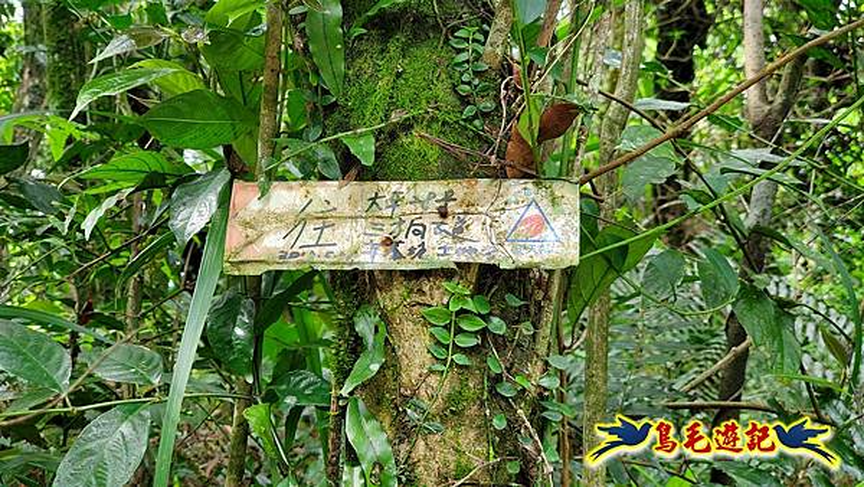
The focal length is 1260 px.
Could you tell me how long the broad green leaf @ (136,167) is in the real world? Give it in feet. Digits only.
0.4
